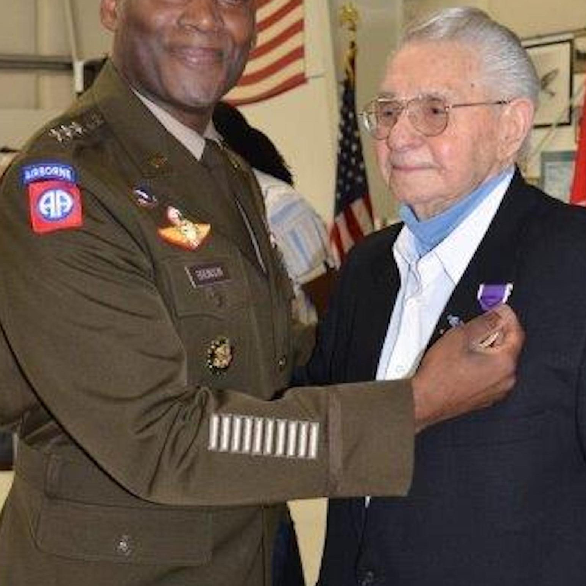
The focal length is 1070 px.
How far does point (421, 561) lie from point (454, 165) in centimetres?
50

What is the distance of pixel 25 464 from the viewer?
1442 mm

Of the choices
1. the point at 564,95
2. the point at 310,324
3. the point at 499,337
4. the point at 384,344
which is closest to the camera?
the point at 499,337

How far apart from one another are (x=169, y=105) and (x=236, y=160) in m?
0.23

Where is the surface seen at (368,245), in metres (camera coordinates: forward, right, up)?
(1.66, 0.12, 0.07)

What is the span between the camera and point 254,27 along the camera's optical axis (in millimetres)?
1583

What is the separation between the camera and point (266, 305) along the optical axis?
1.50 m

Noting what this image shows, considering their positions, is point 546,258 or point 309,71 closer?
point 546,258

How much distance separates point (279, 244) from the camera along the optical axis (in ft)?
9.94

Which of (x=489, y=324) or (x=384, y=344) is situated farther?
(x=384, y=344)

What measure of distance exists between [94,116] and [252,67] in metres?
7.08

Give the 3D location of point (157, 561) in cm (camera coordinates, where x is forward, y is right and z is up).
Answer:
(138, -18, -35)

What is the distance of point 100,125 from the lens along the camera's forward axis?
4.72ft

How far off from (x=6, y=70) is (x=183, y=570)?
40.4 ft

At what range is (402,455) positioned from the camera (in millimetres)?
1224

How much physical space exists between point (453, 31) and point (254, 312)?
1.47 ft

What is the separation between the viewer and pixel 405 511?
1.32m

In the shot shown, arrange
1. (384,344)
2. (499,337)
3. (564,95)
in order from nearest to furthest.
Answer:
(499,337), (384,344), (564,95)

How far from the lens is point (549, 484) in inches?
49.7

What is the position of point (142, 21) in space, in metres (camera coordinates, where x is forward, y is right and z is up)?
(1.47, -0.20, 0.37)

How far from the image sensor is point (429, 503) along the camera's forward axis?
1.30 metres

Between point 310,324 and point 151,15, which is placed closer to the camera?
point 151,15

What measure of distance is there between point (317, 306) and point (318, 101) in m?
4.38
